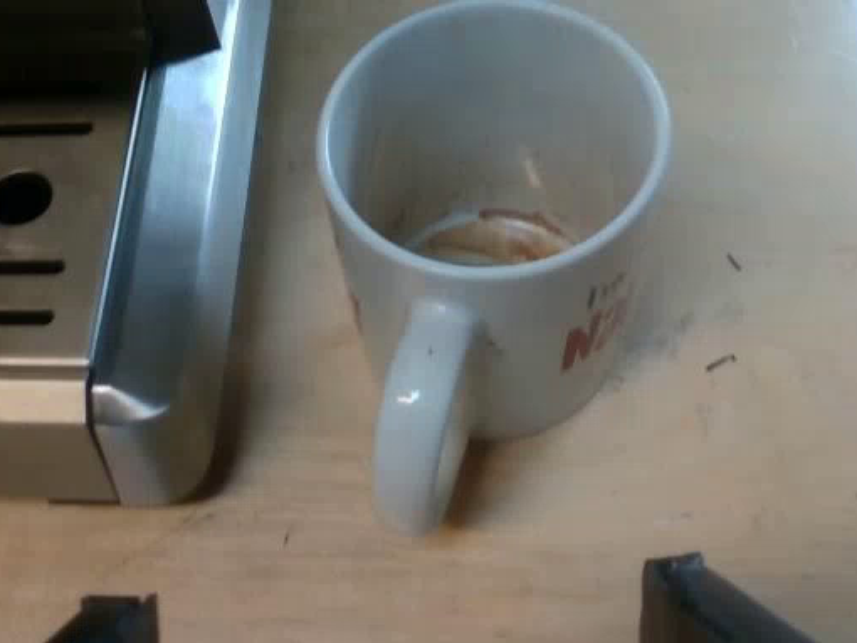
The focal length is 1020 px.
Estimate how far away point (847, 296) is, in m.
0.321
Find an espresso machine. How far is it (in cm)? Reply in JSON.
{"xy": [34, 160], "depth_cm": 29.6}
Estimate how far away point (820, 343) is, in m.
0.315
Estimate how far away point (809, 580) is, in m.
0.286
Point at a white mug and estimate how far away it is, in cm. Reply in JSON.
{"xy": [483, 104], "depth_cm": 28.4}
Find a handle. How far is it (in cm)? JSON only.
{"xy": [422, 427], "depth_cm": 22.9}
